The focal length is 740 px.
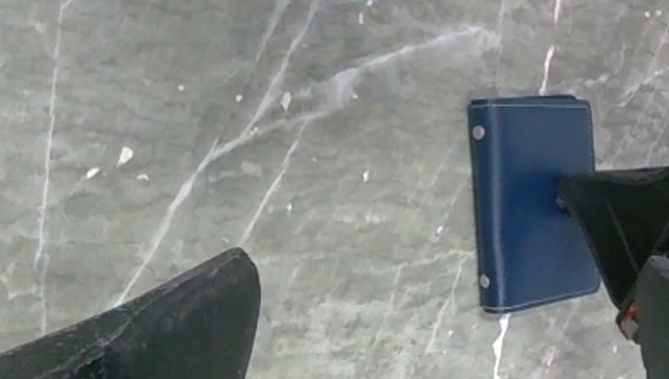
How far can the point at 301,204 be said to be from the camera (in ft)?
1.066

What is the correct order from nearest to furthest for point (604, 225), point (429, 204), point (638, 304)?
point (638, 304) < point (604, 225) < point (429, 204)

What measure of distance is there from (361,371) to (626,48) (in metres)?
0.237

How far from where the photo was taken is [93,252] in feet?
0.958

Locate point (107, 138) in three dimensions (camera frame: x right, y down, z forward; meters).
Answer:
(-0.082, -0.019, 0.293)

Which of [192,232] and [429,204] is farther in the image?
[429,204]

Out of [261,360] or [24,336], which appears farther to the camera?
[261,360]

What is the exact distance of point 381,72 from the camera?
34.1cm

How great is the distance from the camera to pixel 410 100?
347 mm

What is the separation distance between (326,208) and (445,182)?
63mm

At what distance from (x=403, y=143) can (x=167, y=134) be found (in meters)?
0.105

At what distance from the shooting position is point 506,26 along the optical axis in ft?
1.217

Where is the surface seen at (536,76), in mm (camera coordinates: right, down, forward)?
(107, -60, 379)

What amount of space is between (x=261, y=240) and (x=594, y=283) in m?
0.186

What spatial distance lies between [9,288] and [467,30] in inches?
8.82

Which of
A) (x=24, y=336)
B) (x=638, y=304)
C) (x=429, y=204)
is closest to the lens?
(x=638, y=304)

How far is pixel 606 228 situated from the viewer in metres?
0.329

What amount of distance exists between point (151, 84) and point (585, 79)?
22.9 centimetres

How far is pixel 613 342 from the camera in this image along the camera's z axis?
40.5 cm

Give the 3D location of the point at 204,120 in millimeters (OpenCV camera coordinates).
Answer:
(-49, -27, 308)

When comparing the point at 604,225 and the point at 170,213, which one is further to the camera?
the point at 604,225

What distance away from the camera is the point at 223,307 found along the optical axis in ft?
0.444

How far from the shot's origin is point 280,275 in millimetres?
322
